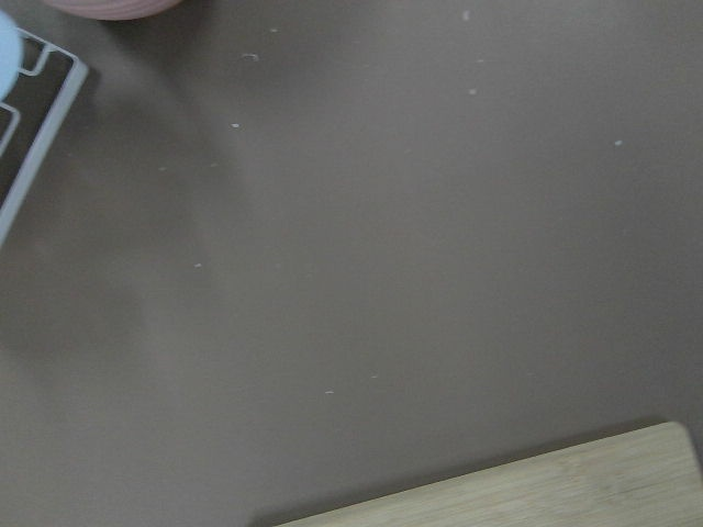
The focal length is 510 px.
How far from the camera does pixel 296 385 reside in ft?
1.243

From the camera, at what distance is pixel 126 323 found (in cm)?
38.3

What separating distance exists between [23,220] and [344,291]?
0.821 ft

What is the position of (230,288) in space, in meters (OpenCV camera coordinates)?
(-0.091, 0.016, 0.383)

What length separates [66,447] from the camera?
0.380 meters

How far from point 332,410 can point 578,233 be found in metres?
0.225

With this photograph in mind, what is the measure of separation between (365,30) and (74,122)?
0.766ft

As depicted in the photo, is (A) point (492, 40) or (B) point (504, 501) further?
(A) point (492, 40)

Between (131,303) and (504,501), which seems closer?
(504,501)

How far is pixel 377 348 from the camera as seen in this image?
379mm

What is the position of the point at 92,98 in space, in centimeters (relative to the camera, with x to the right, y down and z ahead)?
(-19.9, -12.9, 39.1)

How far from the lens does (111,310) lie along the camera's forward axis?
1.260 feet

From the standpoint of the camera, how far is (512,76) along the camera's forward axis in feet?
1.267

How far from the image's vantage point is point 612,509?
0.356 meters

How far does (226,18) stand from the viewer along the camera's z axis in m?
0.392

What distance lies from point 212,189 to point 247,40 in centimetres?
11.8

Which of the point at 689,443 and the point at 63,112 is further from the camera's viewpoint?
the point at 63,112

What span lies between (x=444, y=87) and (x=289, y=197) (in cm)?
14.4

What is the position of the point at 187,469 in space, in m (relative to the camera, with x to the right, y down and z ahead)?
(-0.122, 0.150, 0.378)

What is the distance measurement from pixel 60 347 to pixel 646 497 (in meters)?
0.438

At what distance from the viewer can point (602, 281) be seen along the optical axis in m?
0.379
